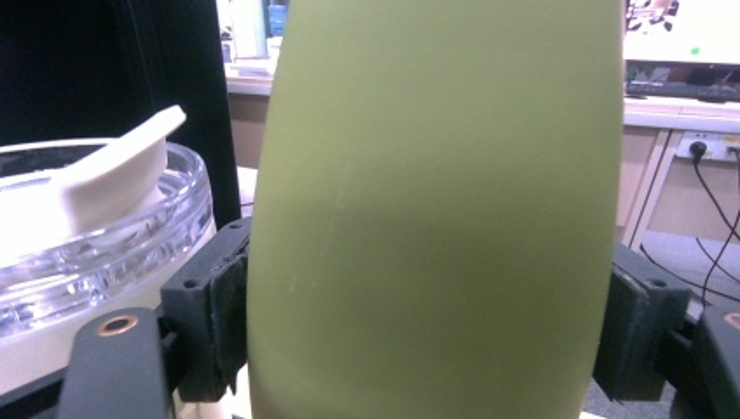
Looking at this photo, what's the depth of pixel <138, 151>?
Relative to the camera, pixel <138, 151> sits at a depth of 3.5 inches.
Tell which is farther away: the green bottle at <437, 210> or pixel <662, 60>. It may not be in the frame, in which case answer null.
Of the green bottle at <437, 210> and pixel <662, 60>, the more remote from the camera is pixel <662, 60>.
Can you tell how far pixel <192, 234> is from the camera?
The estimated depth of pixel <192, 234> from the camera is 4.5 inches.
